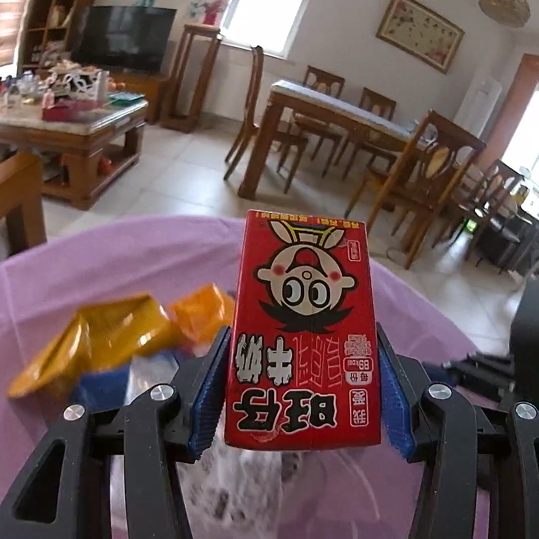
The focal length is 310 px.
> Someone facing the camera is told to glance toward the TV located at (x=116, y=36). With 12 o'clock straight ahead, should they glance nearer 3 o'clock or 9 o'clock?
3 o'clock
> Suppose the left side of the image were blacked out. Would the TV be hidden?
yes
